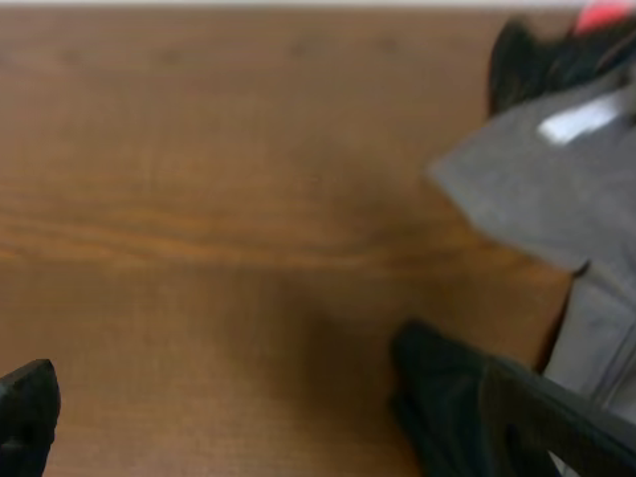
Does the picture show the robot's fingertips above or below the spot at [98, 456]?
Above.
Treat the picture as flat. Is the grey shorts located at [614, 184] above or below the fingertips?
Above.
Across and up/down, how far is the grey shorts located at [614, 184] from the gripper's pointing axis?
Right: 25.3 centimetres; down: 2.3 centimetres.
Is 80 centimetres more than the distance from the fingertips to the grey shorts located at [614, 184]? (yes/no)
Yes.
